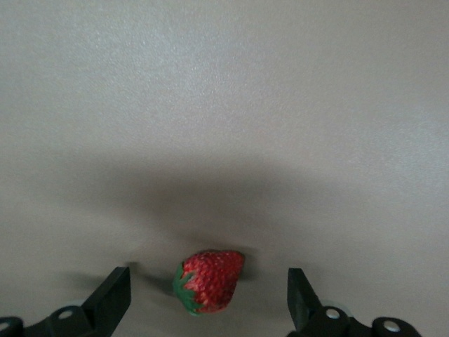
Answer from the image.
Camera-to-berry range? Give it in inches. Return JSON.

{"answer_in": 5.4}

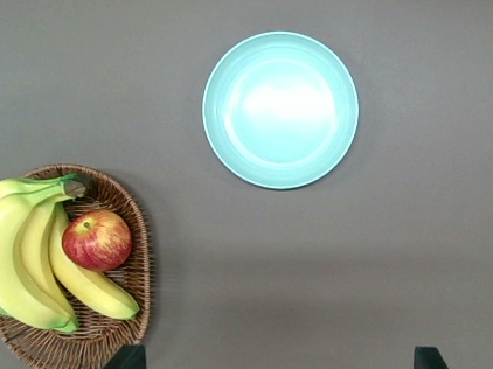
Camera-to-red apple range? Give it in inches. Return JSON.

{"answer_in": 21.0}

